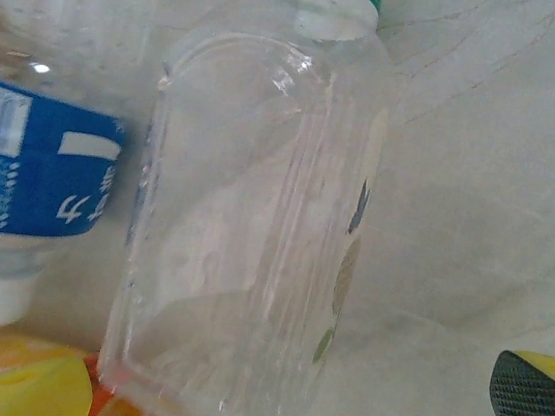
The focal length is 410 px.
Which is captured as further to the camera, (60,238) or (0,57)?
(60,238)

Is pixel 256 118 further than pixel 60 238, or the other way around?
pixel 60 238

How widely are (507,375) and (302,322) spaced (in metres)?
0.05

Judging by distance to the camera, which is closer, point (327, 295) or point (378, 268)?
point (327, 295)

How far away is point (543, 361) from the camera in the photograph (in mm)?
80

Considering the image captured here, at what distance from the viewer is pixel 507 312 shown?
0.12 m

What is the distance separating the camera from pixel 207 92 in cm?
9.9

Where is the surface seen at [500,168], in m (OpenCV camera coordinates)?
(0.069, -0.012, 0.125)

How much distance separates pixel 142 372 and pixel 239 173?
2.18 inches

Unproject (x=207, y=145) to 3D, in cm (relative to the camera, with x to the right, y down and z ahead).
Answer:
(-1.7, -1.5, 9.8)

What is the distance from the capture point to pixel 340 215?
97 mm

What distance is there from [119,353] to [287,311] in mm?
46

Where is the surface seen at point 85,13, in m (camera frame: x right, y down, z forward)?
(-0.086, -0.087, 0.184)

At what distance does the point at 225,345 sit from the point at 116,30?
0.486ft

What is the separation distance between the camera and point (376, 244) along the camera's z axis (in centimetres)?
13.7

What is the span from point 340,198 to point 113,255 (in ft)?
0.39

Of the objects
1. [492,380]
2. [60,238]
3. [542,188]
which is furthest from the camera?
[60,238]

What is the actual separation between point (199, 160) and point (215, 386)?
2.13 inches

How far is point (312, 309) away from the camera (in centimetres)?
9.7

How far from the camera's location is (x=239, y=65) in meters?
0.10

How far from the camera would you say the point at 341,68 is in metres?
0.10

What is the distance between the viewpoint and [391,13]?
13.7 cm

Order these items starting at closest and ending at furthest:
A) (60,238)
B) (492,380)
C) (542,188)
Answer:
(492,380) → (542,188) → (60,238)
